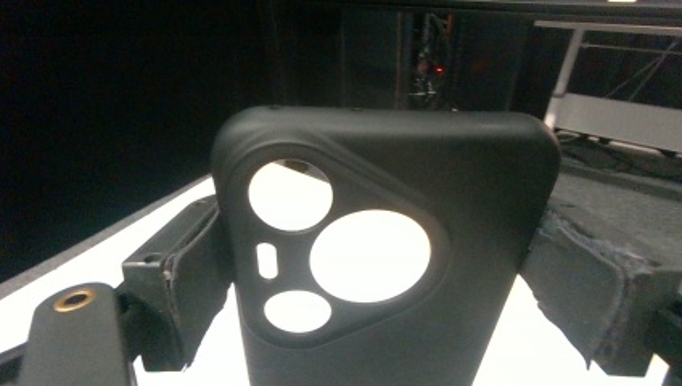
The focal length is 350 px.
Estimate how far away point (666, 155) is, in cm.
163.5
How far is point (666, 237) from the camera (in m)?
1.267
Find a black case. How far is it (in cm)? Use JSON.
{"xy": [457, 169], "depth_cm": 7.5}
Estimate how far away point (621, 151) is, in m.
1.700
